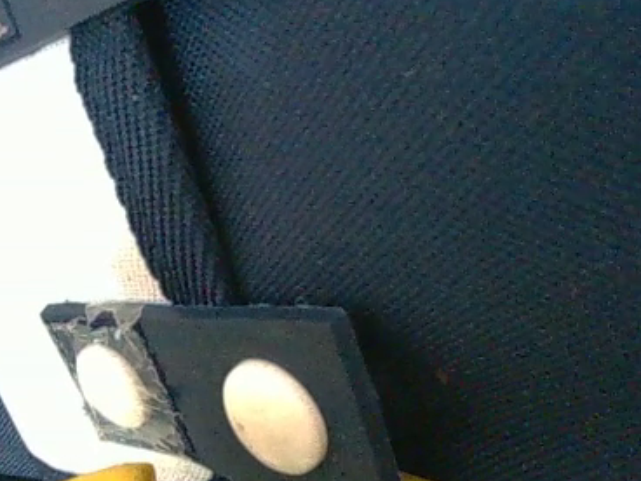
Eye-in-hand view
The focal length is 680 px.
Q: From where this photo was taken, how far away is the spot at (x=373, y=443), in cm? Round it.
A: Roughly 7 cm
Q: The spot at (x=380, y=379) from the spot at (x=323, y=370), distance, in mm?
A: Roughly 13 mm
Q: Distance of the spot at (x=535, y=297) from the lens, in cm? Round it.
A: Roughly 6 cm
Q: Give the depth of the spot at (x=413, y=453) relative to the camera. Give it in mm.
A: Roughly 79 mm
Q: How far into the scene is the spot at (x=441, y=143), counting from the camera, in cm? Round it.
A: Roughly 6 cm
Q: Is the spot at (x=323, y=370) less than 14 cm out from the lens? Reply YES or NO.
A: YES
